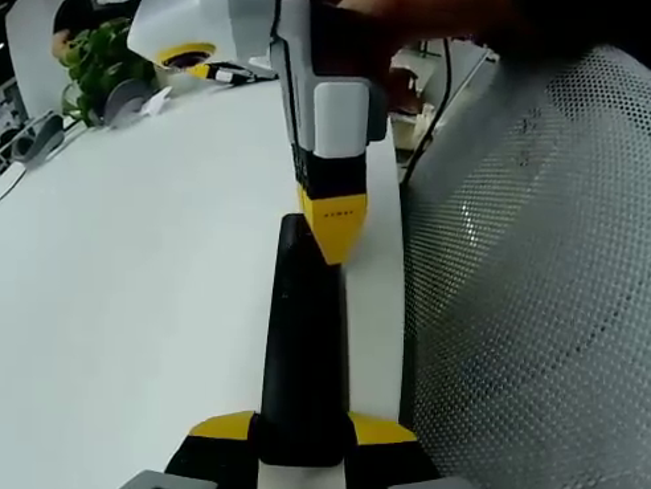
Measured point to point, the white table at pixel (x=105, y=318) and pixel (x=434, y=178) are 25.9 cm apart.
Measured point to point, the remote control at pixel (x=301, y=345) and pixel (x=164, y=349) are 8.1 cm apart.
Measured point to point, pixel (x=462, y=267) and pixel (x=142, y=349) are 19.2 cm apart.
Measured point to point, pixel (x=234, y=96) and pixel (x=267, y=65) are 11.7 cm apart.
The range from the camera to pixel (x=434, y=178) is 19.8 cm.
